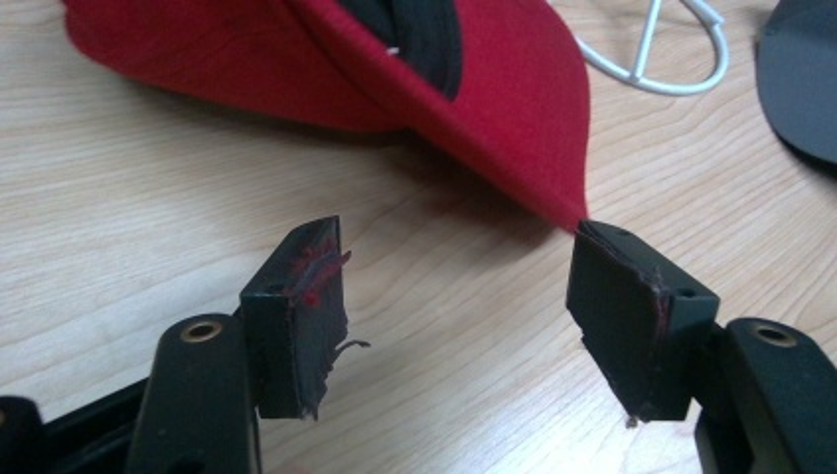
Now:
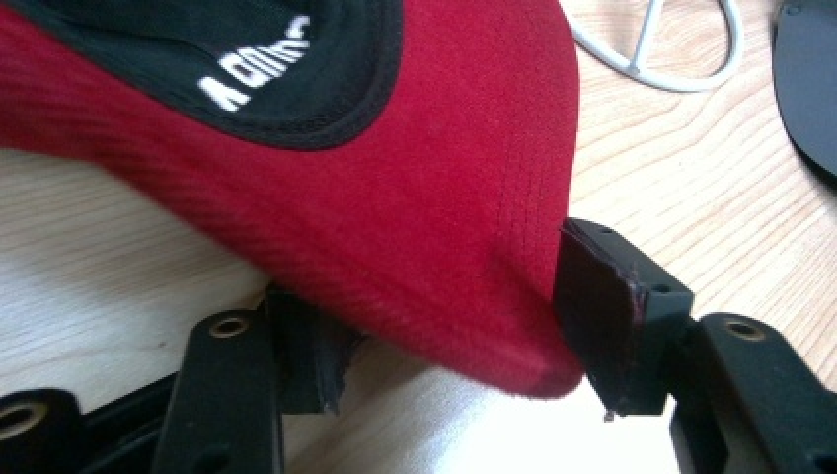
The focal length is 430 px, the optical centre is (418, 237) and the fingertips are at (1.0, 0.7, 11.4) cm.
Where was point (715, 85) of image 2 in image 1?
[705, 90]
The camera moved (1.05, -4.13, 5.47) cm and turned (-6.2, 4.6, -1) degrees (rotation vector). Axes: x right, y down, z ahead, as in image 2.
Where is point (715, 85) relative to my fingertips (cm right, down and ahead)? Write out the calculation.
In image 1: (705, 90)
Lens distortion: small
With the camera's turn undone = (705, 90) rotated by (6.2, -4.6, 1) degrees = (671, 50)
Shift in x = 671 - 715 = -44 px
Pixels from centre = 671 - 418 = 253 px
Depth = (focal length × move right - pixels from centre × move ahead) / shift = (430 × 1.05 - 253 × 5.47) / (-44) = (451.5 - 1383.91) / (-44) = -932.41 / (-44) = 21.2 cm
Right of the camera = (x - centre x) × depth / focal length = (715 - 418) × 21.2 / 430 = 14.6 cm
Down from the camera = (y - centre y) × depth / focal length = (85 - 237) × 21.2 / 430 = -7.5 cm
Offset = (right, down, depth) - fingertips = (14.6, -7.5, 21.2) - (1.0, 0.7, 11.4) = (13.6, -8.2, 9.8) cm
Between the fingers? no
